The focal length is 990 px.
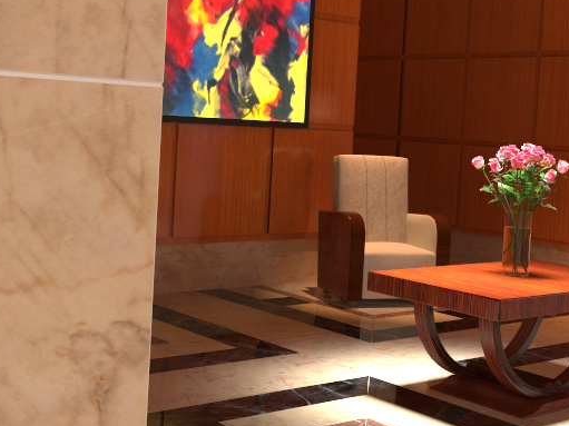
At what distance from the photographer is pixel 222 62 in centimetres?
650

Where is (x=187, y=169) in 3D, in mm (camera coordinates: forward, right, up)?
(6493, -638, 287)

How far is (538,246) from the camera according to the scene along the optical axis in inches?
336

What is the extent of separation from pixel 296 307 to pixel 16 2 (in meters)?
5.60

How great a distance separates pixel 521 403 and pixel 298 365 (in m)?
1.10

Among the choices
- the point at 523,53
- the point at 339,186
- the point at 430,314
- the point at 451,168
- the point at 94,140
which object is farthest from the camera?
the point at 451,168

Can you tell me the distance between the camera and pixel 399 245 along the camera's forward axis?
21.7ft

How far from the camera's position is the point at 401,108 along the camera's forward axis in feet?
31.9

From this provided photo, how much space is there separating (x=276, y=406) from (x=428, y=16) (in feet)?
20.0

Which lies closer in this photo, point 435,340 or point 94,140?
point 94,140

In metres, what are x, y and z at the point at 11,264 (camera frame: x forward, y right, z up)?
(0.76, -0.21, -0.04)

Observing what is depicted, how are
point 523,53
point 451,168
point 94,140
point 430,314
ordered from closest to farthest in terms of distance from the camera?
1. point 94,140
2. point 430,314
3. point 523,53
4. point 451,168

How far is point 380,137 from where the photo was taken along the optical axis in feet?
32.6

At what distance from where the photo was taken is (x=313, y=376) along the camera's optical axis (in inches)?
181

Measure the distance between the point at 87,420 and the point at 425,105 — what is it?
8829mm

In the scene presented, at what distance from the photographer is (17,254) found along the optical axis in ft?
2.50

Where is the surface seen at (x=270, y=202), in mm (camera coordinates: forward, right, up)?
(7011, -102, 73)

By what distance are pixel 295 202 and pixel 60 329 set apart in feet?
20.8

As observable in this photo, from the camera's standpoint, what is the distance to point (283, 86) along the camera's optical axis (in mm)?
6849

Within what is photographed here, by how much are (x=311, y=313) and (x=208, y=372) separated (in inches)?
64.0

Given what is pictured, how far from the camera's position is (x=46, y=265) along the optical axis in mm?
780

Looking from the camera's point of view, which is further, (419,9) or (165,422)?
(419,9)

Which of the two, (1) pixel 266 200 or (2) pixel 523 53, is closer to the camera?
(1) pixel 266 200
